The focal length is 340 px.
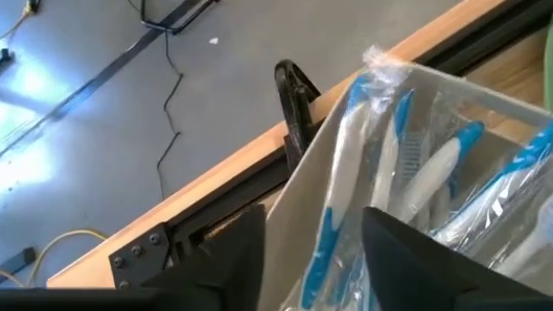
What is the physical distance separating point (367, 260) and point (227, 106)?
1.315m

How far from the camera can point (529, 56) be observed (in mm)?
190

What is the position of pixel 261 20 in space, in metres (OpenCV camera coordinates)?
(-0.059, -0.551, 1.404)

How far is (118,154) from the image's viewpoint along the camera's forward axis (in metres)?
1.582

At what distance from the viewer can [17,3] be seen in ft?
7.668

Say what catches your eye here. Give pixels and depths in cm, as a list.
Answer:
- wrapped blue toothbrush (337, 187): 15.6 cm

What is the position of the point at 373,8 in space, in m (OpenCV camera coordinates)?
(0.343, -0.516, 1.199)

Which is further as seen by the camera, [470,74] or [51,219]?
[51,219]

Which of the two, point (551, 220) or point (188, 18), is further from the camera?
point (188, 18)

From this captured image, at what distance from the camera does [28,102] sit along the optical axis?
2.025 metres

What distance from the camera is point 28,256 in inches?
65.39

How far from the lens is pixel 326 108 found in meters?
0.227

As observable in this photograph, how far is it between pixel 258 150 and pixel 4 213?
223.4 cm

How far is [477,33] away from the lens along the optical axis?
0.200 meters

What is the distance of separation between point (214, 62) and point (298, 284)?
1393mm

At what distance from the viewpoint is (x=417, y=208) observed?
0.443 ft

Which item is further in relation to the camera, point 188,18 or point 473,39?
point 188,18

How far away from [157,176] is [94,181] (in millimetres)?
393
